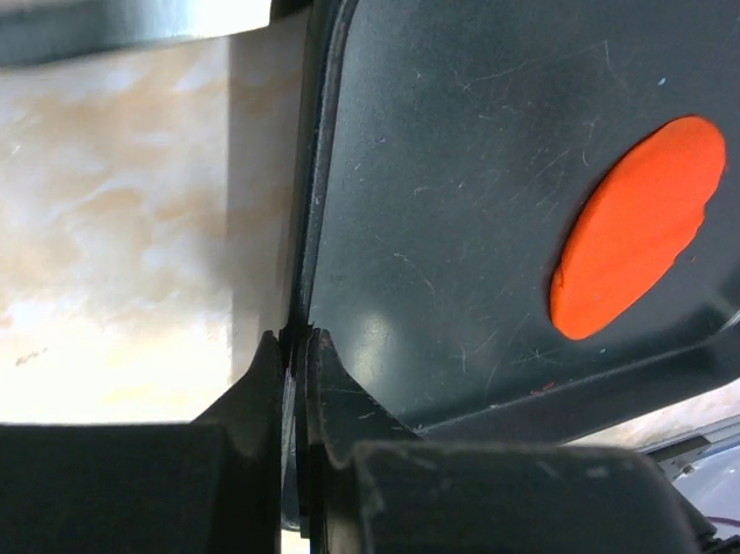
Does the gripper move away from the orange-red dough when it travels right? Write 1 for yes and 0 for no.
0
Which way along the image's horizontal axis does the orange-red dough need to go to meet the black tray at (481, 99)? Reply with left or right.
Left
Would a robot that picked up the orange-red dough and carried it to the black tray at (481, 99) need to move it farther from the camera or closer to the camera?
Closer
